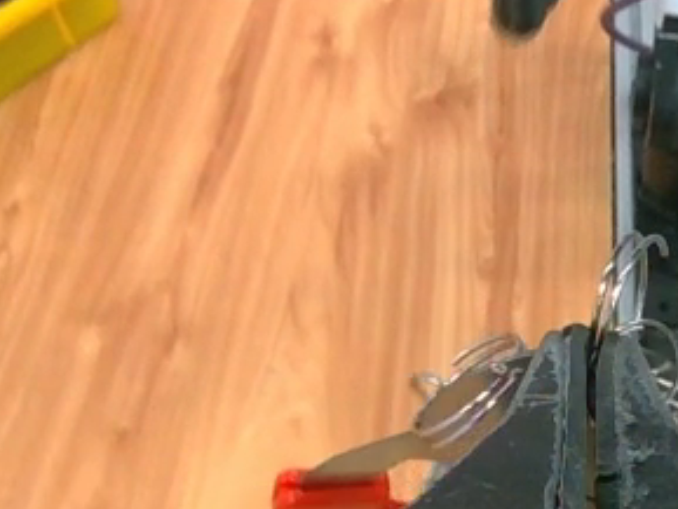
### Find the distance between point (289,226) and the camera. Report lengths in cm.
64.8 centimetres

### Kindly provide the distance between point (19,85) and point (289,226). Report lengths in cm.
22.7 centimetres

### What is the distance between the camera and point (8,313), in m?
0.640 metres

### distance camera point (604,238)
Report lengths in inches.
23.8 inches

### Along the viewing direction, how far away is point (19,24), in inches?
28.0 inches

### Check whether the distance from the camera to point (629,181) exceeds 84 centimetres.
no

